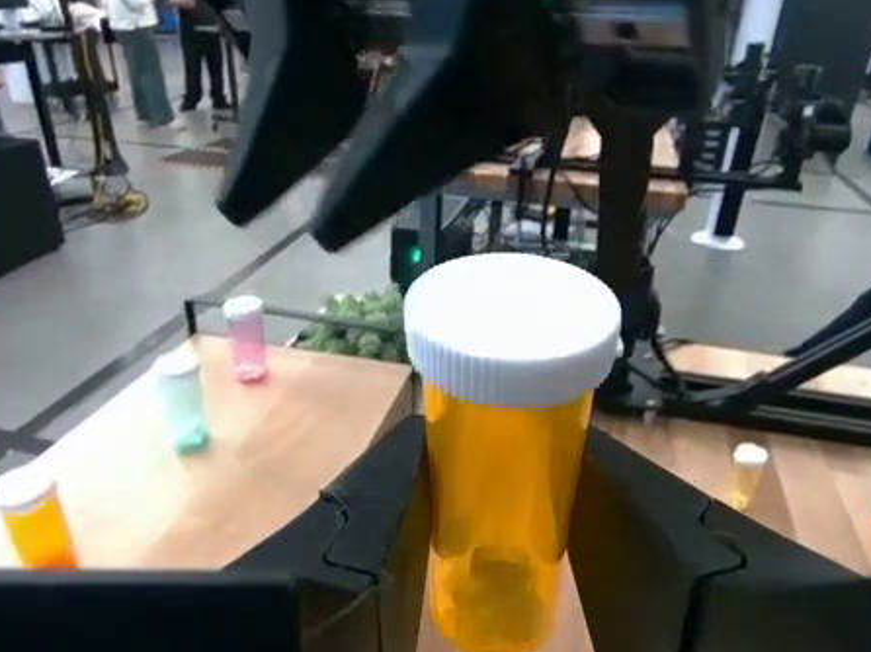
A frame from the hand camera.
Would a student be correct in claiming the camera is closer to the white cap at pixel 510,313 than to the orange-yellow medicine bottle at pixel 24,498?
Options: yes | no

yes

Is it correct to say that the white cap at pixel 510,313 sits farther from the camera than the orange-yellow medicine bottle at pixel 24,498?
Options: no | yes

no

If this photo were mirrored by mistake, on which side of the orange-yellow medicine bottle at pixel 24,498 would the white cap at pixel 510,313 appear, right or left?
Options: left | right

left

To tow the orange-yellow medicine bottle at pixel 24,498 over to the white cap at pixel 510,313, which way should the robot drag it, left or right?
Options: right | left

right

